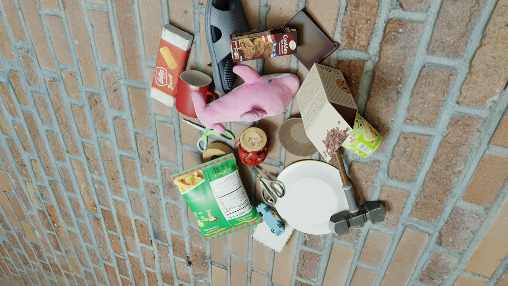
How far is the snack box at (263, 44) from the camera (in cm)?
78.8
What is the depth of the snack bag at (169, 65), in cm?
97.7
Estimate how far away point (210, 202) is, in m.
1.043
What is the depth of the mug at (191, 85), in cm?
96.3
